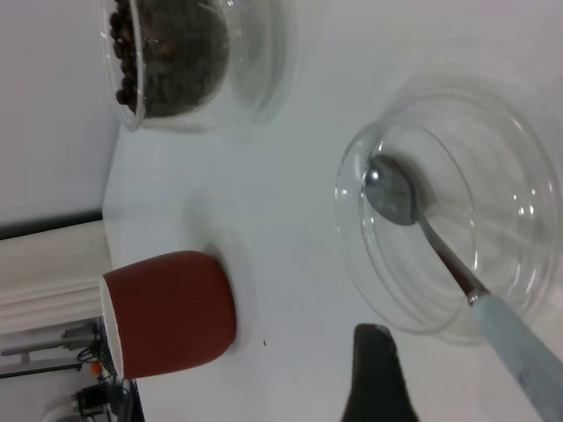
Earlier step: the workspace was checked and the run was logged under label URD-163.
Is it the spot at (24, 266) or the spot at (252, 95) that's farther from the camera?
the spot at (24, 266)

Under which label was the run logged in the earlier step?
URD-163

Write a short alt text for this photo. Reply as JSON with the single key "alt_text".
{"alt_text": "A spoon over a clear glass bowl on a white table, with a red cup and a clear container of dark contents nearby"}

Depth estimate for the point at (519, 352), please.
approximately 12.1 cm

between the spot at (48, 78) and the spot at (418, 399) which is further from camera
the spot at (48, 78)

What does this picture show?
A wrist or gripper camera looks down on a white table with a spoon at a clear bowl, a red cup, and a clear container of dark contents.

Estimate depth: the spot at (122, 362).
approximately 37.8 cm

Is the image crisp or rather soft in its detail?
Rather soft

